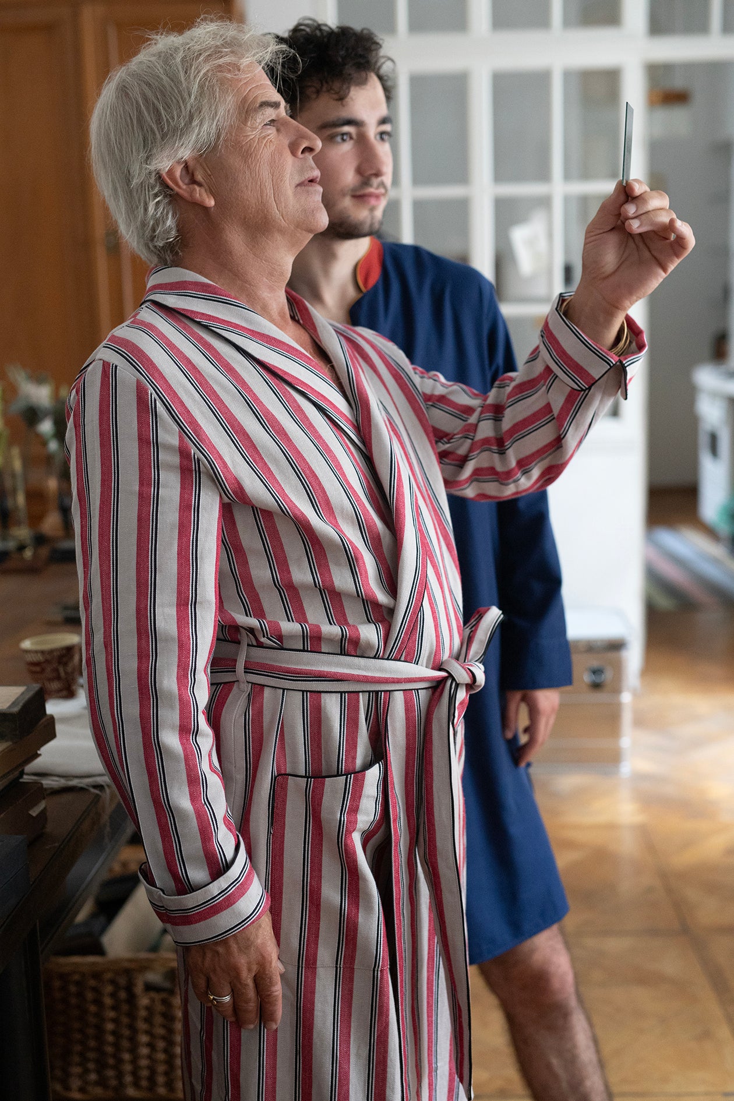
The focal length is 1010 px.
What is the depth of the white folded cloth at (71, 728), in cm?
133.2
